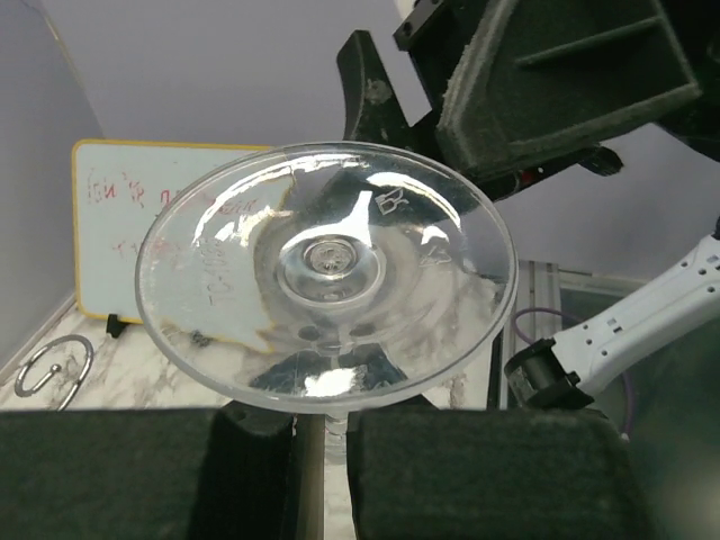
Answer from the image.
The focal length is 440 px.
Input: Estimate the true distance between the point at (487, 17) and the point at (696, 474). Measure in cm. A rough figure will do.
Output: 63 cm
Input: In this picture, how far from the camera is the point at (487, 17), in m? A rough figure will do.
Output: 0.11 m
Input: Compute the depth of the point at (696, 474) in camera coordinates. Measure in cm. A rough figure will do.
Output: 53 cm
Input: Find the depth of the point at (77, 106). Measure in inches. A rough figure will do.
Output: 29 in
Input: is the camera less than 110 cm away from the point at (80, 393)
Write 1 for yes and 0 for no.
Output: 1
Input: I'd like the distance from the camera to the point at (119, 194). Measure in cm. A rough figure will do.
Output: 67 cm
